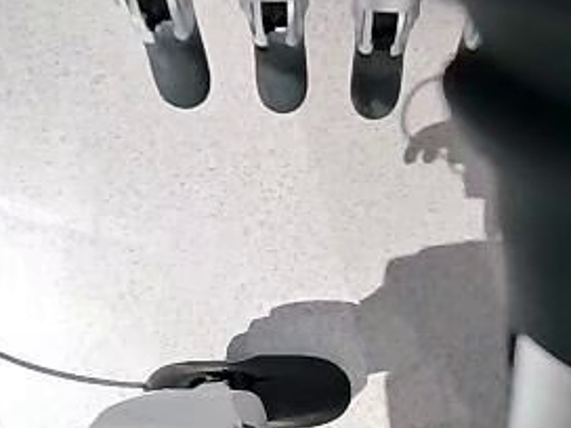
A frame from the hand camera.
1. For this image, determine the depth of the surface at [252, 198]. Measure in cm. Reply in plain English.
Looking through the camera, the surface at [252, 198] is about 60.3 cm away.
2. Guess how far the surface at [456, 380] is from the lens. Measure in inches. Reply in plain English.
The camera is separated from the surface at [456, 380] by 24.3 in.
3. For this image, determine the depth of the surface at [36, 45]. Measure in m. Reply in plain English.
Relative to the camera, the surface at [36, 45] sits at a depth of 0.583 m.
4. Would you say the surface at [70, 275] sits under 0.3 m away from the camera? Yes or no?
No
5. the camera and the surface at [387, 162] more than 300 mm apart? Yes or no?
Yes
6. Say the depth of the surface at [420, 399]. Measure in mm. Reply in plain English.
The camera sees the surface at [420, 399] at a depth of 606 mm.
